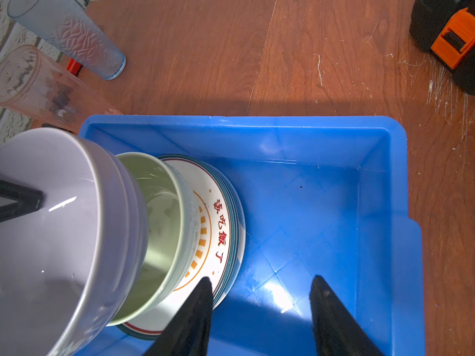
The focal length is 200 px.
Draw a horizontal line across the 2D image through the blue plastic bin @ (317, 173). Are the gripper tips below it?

yes

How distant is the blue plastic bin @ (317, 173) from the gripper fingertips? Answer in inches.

7 in

